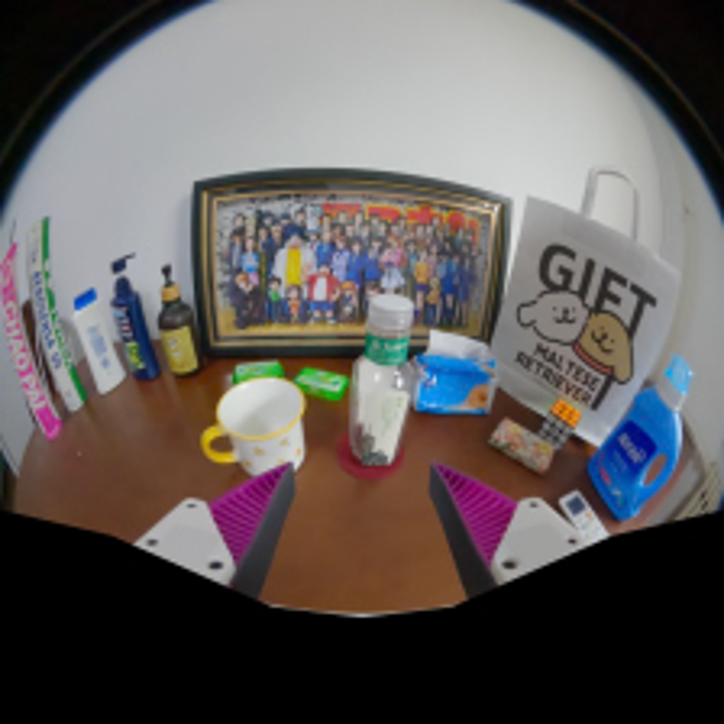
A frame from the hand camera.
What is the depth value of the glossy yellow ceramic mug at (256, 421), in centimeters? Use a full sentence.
Looking through the camera, the glossy yellow ceramic mug at (256, 421) is about 34.2 cm away.

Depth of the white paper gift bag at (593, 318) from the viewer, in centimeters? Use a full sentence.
The white paper gift bag at (593, 318) has a depth from the camera of 31.3 cm.

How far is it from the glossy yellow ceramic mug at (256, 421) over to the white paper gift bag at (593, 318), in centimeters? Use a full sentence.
The vector from the glossy yellow ceramic mug at (256, 421) to the white paper gift bag at (593, 318) has a length of 50.4 cm.

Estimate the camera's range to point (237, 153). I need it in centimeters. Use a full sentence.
By my estimate, point (237, 153) is 37.6 cm from the camera.

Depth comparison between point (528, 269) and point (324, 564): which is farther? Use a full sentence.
Given point (528, 269) and point (324, 564), the farther one from the lens is point (528, 269).

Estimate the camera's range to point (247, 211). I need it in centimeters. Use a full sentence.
Seen from the camera, point (247, 211) lies at a depth of 41.7 cm.

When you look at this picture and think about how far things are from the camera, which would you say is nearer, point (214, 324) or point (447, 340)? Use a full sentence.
From the camera's viewpoint, the closer of point (214, 324) and point (447, 340) is point (447, 340).

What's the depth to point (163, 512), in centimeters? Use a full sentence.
Point (163, 512) appears at a camera distance of 23.0 cm.

